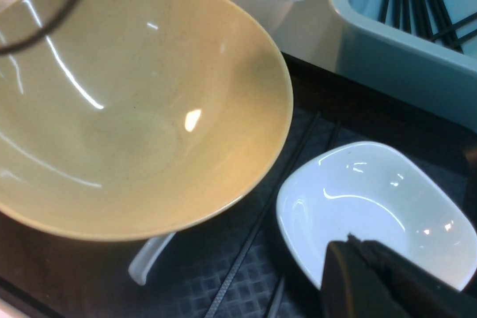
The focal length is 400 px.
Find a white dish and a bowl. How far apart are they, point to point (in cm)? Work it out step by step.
White dish: pixel (359, 192), depth ≈ 32.3 cm
Bowl: pixel (116, 127), depth ≈ 33.5 cm
Offset in the image plane ≈ 20.6 cm
Depth offset = 33.5 − 32.3 = 1.2 cm
Total distance = √(offset in the image plane² + depth offset²) = √(20.6² + 1.2²) = 20.6 cm
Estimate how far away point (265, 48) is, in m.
0.279
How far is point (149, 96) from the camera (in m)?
0.343
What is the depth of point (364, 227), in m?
0.312
